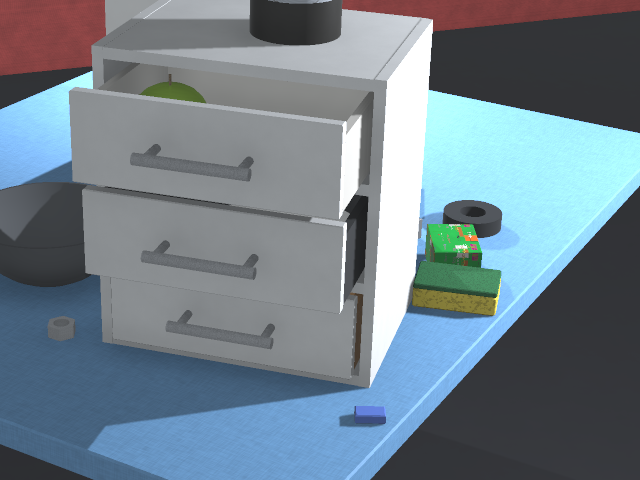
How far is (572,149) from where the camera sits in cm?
193.1

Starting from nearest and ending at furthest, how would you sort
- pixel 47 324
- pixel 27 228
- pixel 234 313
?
pixel 234 313
pixel 47 324
pixel 27 228

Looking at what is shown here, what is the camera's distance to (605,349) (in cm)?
306.2

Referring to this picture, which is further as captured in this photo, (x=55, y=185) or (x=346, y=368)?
(x=55, y=185)

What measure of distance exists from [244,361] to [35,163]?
1.973 ft

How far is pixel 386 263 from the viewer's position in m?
1.323

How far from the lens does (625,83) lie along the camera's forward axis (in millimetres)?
4768

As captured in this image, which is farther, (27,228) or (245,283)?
(27,228)

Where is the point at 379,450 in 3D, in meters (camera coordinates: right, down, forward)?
(0.054, 0.190, 1.245)

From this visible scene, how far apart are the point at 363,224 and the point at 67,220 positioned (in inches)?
17.68

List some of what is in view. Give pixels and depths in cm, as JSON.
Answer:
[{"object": "sponge", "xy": [456, 288], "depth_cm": 146.8}, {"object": "block", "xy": [370, 414], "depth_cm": 127.1}]

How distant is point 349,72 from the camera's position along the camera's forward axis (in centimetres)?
121.9

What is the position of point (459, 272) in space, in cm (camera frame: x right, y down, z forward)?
(15.2, 3.5, 150.2)

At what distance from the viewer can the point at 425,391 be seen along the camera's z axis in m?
1.329

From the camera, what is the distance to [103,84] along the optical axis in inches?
49.40

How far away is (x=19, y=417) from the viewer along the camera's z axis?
126.4 centimetres

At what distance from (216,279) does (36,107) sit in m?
0.859

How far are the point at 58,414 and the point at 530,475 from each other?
59.56 inches
